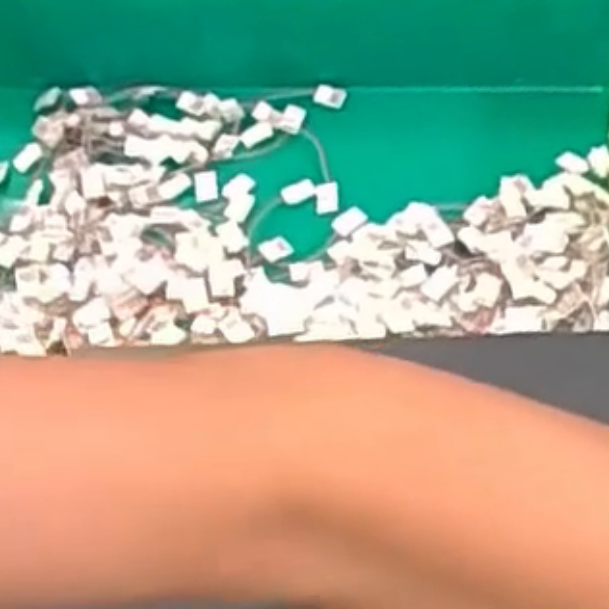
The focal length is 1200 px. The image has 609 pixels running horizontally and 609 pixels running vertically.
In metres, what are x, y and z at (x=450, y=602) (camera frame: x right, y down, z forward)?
(0.035, 0.071, 0.292)

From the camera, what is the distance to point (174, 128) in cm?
70.0

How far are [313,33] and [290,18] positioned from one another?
1.7 cm

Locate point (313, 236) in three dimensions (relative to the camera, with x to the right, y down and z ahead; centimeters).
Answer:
(0.5, -3.8, 65.7)

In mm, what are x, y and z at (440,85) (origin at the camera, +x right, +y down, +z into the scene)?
(80, -129, 699)

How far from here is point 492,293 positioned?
0.602 meters

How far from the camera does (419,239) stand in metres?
0.635

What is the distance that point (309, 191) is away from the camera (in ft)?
2.214

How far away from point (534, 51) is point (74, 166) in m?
0.269

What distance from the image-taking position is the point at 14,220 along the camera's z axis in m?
0.674

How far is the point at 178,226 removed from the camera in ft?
2.168

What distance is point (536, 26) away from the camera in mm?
654

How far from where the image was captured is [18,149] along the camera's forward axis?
708 millimetres

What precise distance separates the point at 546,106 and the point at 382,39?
0.340 feet

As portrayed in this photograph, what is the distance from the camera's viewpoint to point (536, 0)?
2.108 ft

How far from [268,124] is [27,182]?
0.140 m

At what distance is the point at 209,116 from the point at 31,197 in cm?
11.0

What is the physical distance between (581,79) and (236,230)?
0.713 ft
